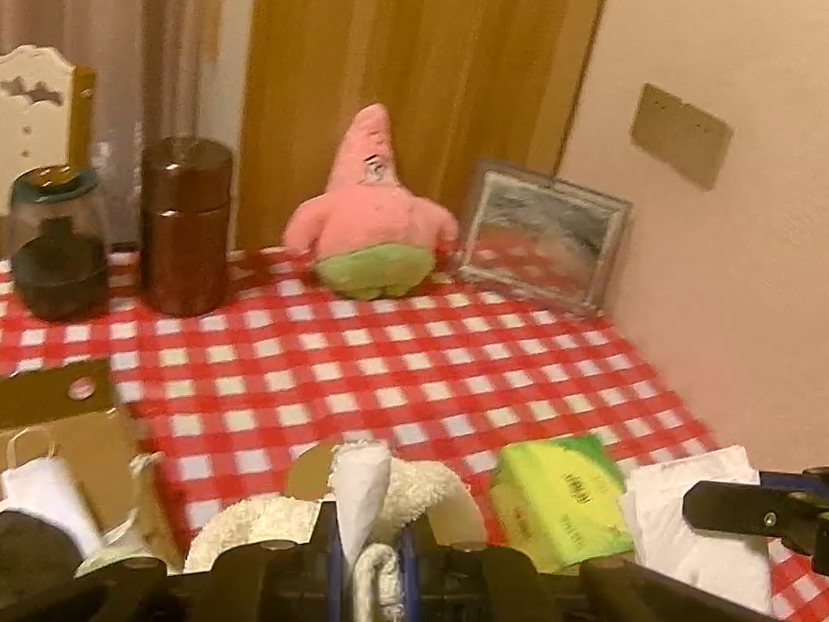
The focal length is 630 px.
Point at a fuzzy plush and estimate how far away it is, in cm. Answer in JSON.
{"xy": [372, 240], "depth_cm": 75.0}
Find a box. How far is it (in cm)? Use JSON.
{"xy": [554, 495], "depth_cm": 47.9}
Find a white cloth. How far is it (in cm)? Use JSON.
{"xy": [728, 567], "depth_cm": 20.6}
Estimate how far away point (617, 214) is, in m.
0.792
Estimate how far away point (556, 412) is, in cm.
69.5
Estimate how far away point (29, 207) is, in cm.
59.6
